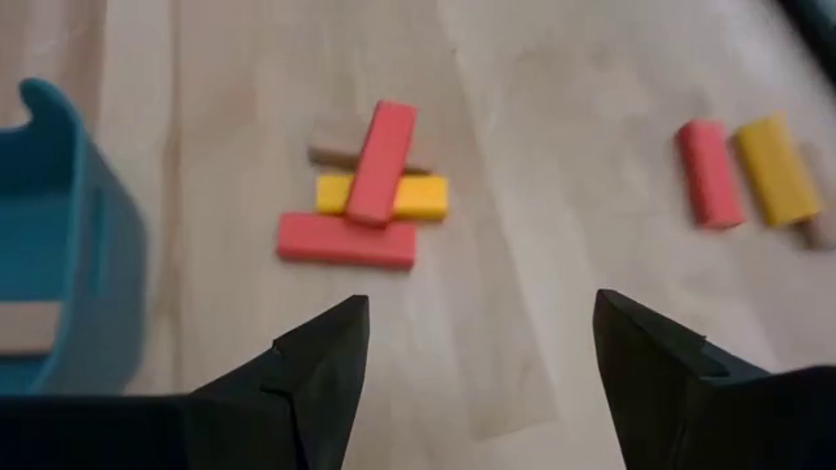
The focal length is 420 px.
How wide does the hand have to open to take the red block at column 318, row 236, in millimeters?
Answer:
~23 mm
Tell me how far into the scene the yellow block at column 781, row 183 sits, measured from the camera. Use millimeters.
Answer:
~274 mm
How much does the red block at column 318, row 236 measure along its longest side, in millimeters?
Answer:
~73 mm
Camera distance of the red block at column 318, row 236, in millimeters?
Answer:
~228 mm
